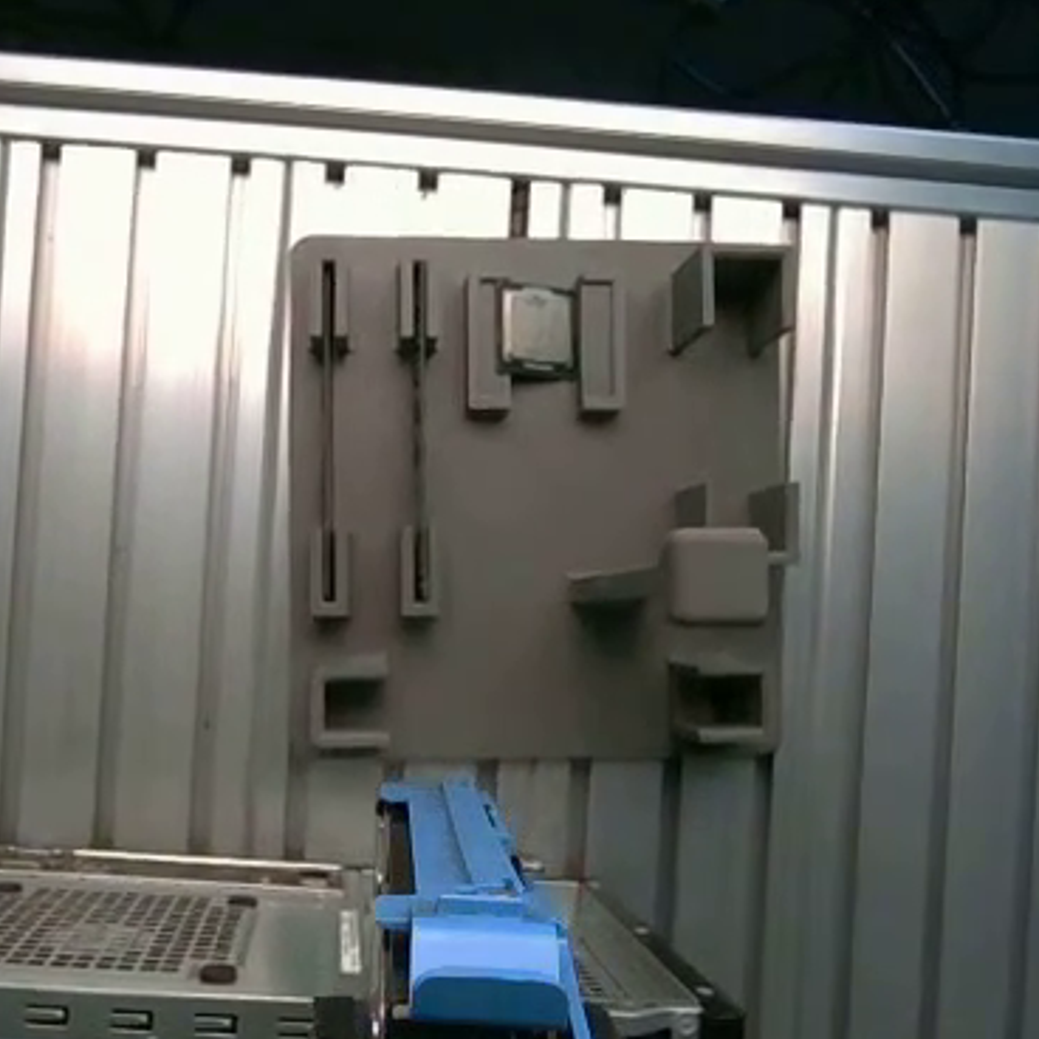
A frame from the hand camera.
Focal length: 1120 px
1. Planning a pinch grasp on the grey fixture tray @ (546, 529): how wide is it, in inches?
Approximately 7.9 in.
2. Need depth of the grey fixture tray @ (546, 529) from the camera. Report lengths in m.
About 0.468 m from the camera.
